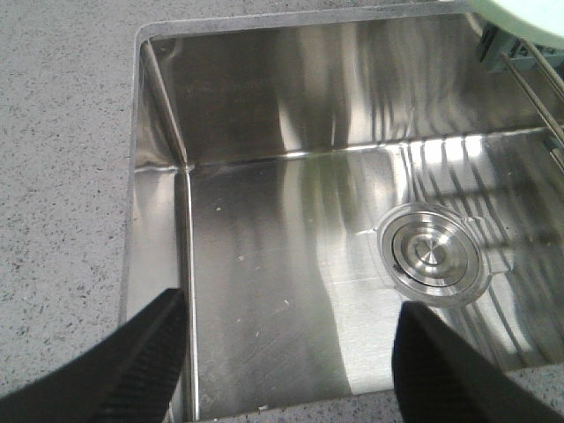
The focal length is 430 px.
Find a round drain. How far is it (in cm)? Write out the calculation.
Location: (429, 251)
Opposite edges: (383, 257), (478, 250)
Span in pixels = √((478 - 383)² + (257 - 250)²) = 95 px
True span ≈ 11.4 cm
Depth = focal length × true span / span in pixels = 430 × 11.4 / 95 = 51.6 cm
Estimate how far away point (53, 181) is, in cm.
29.5
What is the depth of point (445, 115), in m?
0.563
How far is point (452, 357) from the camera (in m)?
0.084
